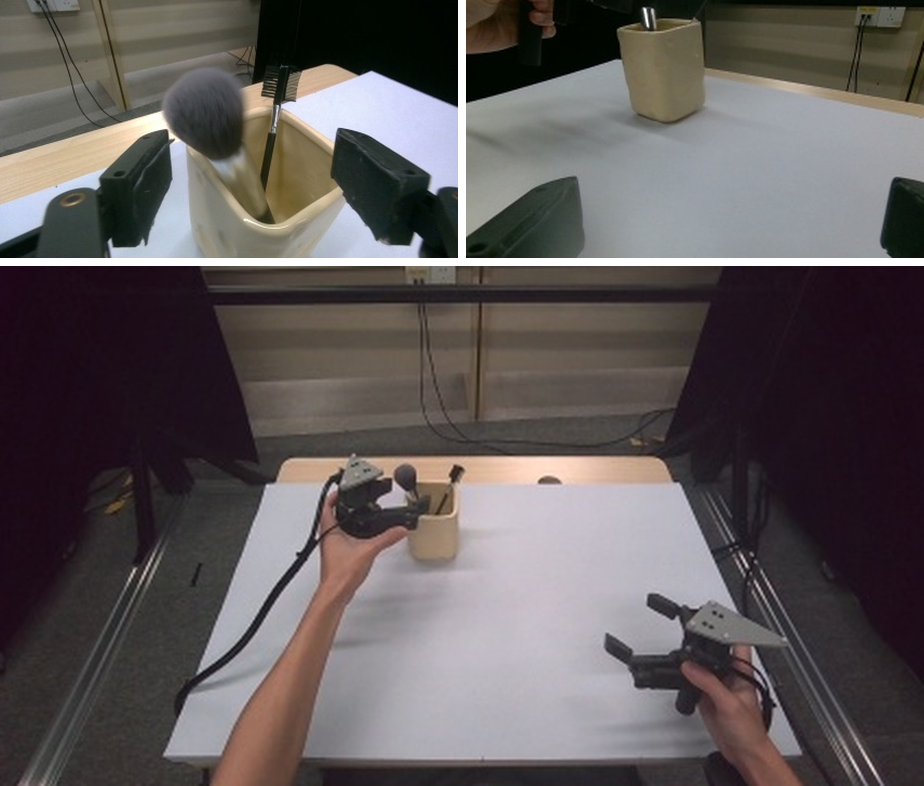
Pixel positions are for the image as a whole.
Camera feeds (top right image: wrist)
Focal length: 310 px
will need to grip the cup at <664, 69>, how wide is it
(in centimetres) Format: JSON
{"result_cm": 9.6}
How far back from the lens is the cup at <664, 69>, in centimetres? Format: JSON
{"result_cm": 34.5}
